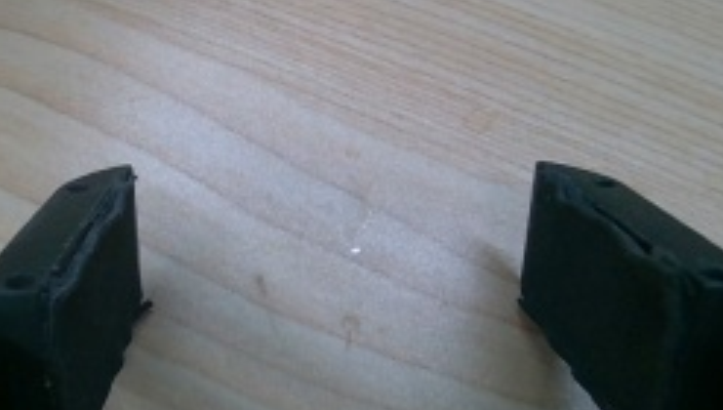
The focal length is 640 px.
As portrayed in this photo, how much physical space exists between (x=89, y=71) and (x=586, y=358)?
0.101m

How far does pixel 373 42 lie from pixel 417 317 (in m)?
0.058

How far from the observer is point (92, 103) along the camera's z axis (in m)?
0.118

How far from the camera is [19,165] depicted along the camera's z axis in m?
0.110

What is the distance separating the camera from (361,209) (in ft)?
0.376

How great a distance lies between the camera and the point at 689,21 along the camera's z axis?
5.65 inches

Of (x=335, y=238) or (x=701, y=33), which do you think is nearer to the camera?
(x=335, y=238)

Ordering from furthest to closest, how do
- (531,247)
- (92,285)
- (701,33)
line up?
1. (701,33)
2. (531,247)
3. (92,285)

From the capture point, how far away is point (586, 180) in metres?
0.086

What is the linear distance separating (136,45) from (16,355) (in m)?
0.084

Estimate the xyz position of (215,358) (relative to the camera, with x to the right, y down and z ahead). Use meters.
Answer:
(-0.023, 0.024, 0.100)

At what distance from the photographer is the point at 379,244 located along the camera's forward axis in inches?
4.40

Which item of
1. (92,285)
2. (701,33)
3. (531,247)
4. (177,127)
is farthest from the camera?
(701,33)

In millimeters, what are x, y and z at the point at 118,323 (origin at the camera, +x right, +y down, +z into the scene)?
(-30, 15, 77)

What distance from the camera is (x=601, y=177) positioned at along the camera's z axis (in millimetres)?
88

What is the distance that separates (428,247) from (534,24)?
0.058m

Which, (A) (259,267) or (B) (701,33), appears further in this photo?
(B) (701,33)

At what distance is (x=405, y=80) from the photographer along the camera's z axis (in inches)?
5.07

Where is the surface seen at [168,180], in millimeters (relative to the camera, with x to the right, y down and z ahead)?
(-35, -5, 113)

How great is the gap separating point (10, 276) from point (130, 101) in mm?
68

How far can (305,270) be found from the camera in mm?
108

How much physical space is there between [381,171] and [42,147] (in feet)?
0.209

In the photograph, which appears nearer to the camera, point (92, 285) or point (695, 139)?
point (92, 285)
